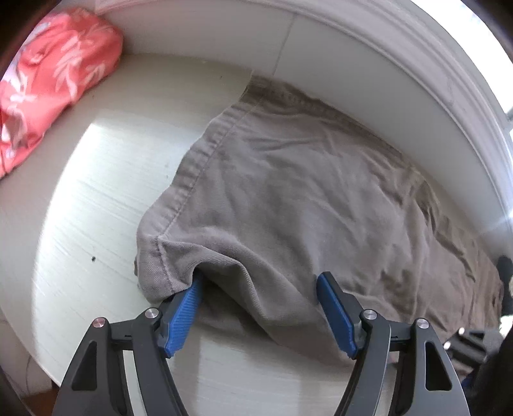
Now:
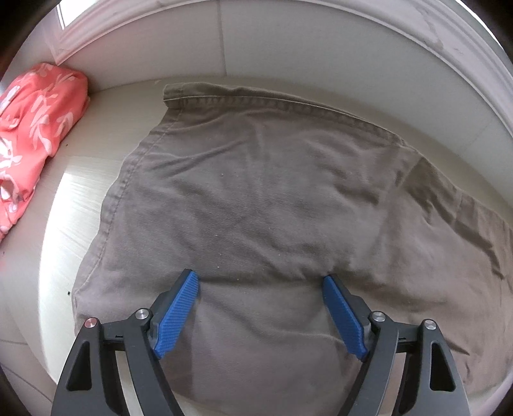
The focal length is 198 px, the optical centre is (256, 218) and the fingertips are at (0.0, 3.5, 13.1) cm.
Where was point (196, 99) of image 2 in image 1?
[281, 94]
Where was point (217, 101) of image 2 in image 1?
[298, 102]
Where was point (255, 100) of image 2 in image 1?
[328, 112]
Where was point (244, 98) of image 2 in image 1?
[320, 108]
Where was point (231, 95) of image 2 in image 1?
[310, 102]
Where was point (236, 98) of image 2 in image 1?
[313, 105]
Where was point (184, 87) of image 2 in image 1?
[273, 80]
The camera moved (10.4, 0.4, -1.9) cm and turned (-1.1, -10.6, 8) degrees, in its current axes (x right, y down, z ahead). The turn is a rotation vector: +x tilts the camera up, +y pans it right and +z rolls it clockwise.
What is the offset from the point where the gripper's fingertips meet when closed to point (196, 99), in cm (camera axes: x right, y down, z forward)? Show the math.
Match in image 1: (281, 94)
Lens distortion: too large to triangulate
Estimated depth ≈ 17.4 cm
Right of the camera ≈ -6.4 cm
Down from the camera ≈ -12.5 cm
Offset = (right, down, depth) - fingertips = (-6.4, -12.5, 17.4) - (0.0, 3.5, 13.1) = (-6.4, -16.0, 4.3) cm
Between the fingers? no
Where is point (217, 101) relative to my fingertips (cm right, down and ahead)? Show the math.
Match in image 1: (298, 102)
Lens distortion: too large to triangulate
Estimated depth ≈ 17.5 cm
Right of the camera ≈ -4.0 cm
Down from the camera ≈ -12.1 cm
Offset = (right, down, depth) - fingertips = (-4.0, -12.1, 17.5) - (0.0, 3.5, 13.1) = (-4.0, -15.6, 4.4) cm
Between the fingers? no
